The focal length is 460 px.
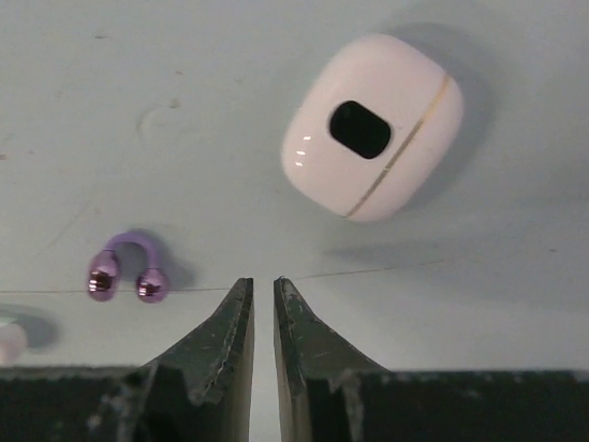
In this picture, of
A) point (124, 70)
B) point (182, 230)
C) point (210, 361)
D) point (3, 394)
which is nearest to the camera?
point (3, 394)

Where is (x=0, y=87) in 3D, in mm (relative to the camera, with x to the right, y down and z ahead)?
(-96, -44, 145)

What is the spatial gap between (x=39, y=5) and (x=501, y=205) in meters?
0.167

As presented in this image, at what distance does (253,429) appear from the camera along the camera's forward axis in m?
0.204

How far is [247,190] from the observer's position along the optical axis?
16.3 centimetres

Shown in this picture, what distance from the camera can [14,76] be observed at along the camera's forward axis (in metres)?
0.144

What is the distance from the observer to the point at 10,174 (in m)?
0.156

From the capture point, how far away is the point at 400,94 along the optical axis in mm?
132

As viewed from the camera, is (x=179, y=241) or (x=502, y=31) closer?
(x=502, y=31)

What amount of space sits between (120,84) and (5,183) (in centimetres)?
5.6

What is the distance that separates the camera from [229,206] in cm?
16.4

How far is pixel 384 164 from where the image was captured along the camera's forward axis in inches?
5.41

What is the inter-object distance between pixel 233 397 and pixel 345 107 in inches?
3.58

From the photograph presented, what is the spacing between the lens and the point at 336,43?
5.77 inches

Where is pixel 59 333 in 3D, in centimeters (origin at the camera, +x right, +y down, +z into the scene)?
(-9.6, 4.6, 18.0)

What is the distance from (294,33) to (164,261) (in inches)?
3.62

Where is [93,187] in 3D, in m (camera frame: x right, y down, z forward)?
(-0.071, -0.012, 0.159)

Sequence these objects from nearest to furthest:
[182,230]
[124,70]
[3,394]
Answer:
[3,394]
[124,70]
[182,230]

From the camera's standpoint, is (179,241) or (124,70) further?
(179,241)

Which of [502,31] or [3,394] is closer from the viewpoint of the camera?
[3,394]

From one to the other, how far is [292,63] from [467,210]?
3.19 inches

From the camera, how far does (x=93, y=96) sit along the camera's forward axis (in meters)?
0.148

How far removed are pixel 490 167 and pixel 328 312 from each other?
3.12 inches
